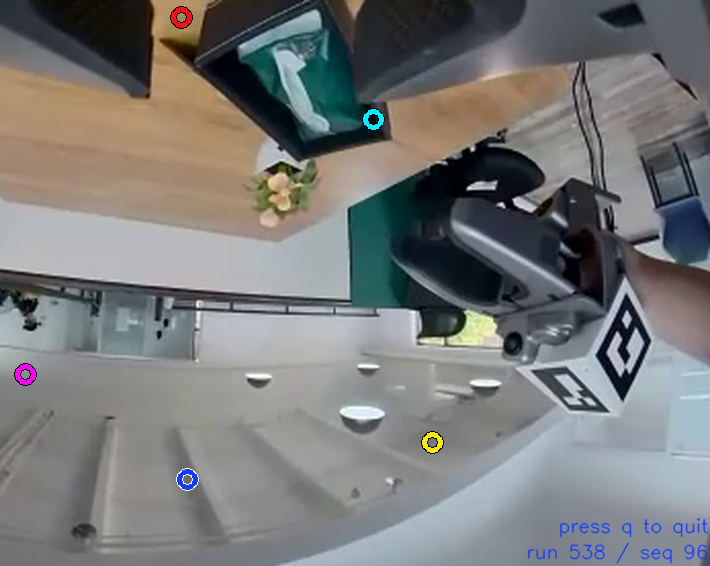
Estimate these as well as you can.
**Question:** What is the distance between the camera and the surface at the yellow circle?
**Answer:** approximately 5.53 m

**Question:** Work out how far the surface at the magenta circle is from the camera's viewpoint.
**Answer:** approximately 3.34 m

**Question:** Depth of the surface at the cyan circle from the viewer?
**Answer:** approximately 0.36 m

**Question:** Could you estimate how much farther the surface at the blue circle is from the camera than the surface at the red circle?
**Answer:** approximately 3.47 m

